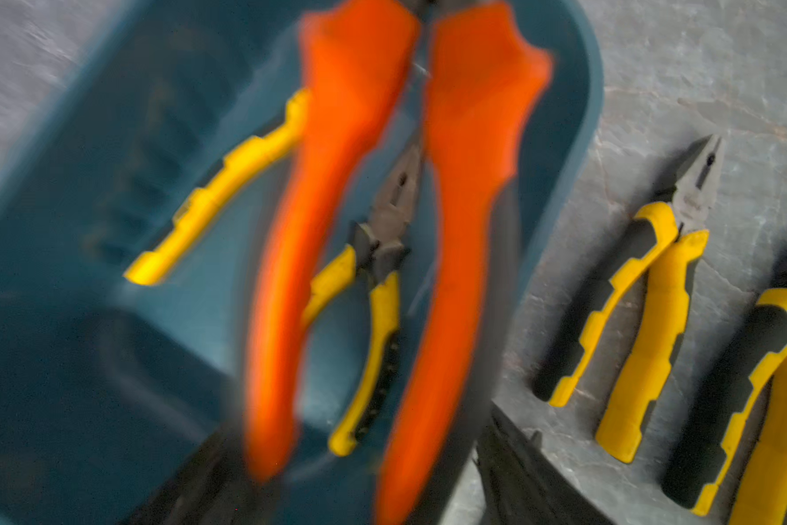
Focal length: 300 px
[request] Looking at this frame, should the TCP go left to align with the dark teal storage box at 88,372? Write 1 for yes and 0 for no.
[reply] 1
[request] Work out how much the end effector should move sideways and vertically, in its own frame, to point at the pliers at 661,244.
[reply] 0.156 metres to the right, then 0.020 metres up
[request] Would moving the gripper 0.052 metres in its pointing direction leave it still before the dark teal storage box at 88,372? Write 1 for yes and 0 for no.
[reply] 0
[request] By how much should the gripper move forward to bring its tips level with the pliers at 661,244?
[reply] ~0.081 metres
